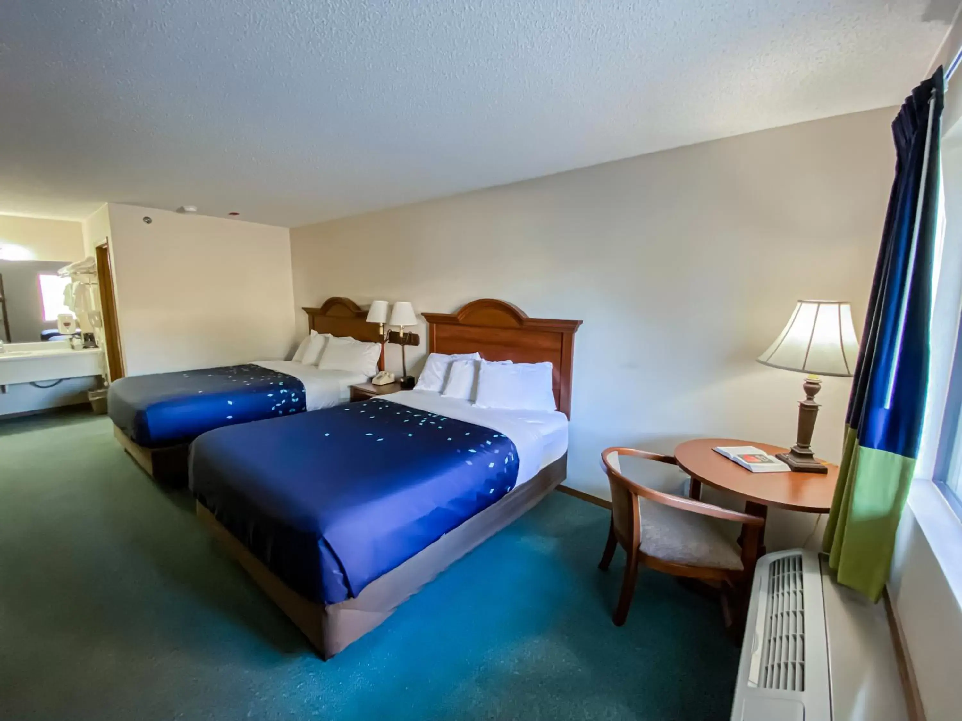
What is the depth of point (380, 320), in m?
3.820
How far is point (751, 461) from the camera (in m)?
1.961
